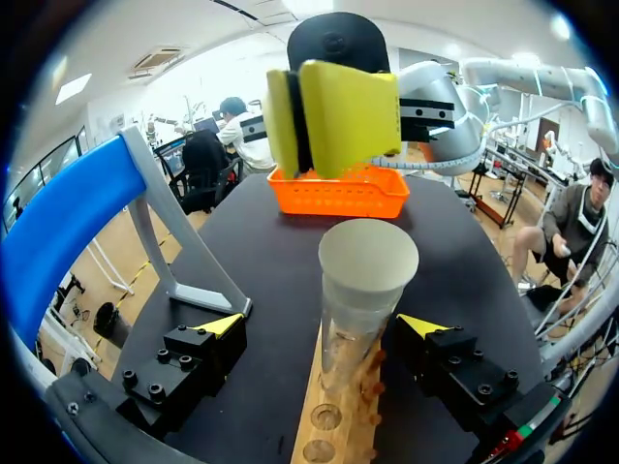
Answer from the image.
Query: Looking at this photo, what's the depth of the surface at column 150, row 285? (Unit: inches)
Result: 51.1 in
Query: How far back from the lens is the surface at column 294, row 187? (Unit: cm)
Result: 40.8 cm
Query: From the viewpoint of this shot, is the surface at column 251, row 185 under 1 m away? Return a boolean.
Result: True
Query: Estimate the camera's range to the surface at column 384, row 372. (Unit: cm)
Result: 18.7 cm
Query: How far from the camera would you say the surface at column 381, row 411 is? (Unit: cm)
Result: 14.9 cm
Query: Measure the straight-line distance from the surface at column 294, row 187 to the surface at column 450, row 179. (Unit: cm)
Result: 231.2 cm
